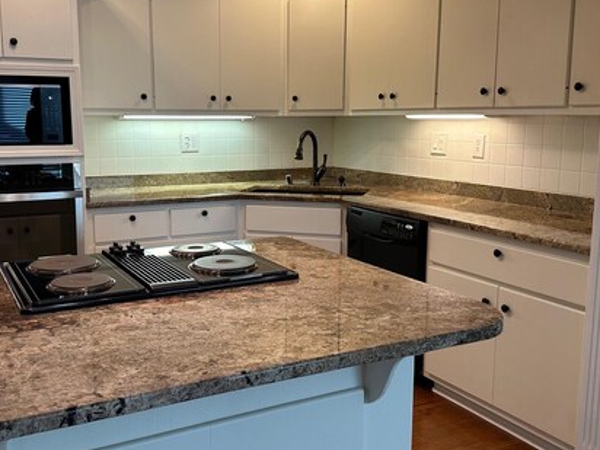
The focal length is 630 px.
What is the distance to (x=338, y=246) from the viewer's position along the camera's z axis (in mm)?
3558

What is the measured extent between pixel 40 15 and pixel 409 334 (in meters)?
2.55

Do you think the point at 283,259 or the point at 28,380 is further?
the point at 283,259

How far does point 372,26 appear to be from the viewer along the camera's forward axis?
3.58 meters

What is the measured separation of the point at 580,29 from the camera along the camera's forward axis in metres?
2.54

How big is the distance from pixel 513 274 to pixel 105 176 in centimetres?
237

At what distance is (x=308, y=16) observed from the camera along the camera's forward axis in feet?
12.4

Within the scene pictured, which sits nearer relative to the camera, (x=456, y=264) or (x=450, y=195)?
(x=456, y=264)

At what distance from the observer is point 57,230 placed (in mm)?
3114

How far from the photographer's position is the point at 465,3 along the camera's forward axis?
9.86ft

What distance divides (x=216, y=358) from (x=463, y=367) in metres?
2.04

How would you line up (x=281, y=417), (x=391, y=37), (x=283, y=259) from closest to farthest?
1. (x=281, y=417)
2. (x=283, y=259)
3. (x=391, y=37)

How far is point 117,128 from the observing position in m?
3.72

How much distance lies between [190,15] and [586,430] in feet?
9.20

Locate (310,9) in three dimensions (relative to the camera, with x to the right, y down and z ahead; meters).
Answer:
(0.06, -1.29, 3.77)

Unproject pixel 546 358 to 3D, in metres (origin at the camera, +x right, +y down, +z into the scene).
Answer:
(0.95, 0.52, 2.53)

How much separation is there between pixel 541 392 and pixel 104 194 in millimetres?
2416

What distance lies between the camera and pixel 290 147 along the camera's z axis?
4.35 meters

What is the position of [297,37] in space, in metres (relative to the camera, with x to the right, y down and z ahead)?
(-0.02, -1.14, 3.80)

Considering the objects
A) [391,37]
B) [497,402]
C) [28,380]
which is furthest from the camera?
[391,37]

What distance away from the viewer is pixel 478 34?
2958mm

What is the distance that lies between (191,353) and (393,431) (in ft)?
2.17

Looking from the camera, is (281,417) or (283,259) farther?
(283,259)
